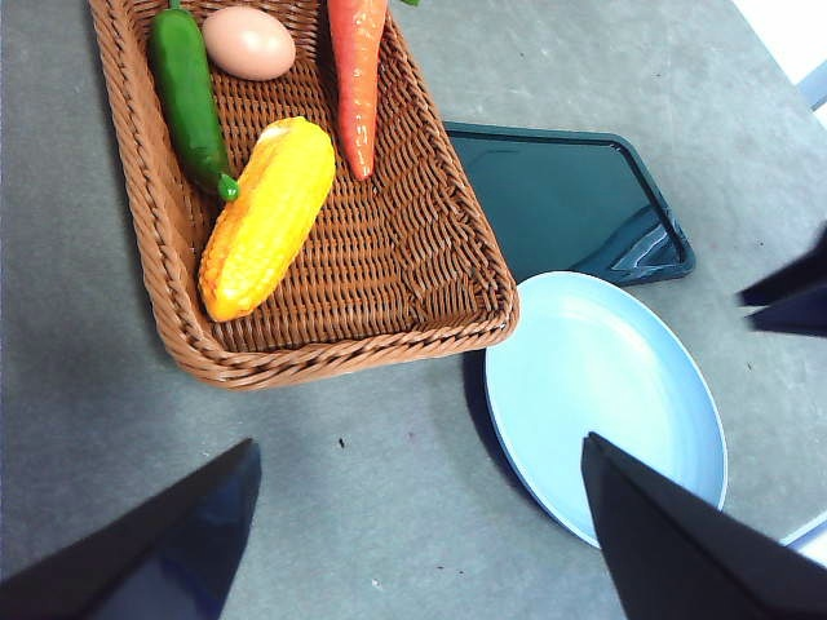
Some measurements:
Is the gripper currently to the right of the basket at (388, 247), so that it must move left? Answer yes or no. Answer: Yes.
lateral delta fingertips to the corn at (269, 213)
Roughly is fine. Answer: 3 inches to the left.
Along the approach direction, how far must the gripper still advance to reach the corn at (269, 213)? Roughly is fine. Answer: 8 inches.
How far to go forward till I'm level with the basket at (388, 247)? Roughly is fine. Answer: 11 inches.
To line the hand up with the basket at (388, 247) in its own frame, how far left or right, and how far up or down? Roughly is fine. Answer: 1 inch to the left, 1 inch down.
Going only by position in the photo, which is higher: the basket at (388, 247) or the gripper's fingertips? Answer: The basket at (388, 247) is higher in the photo.
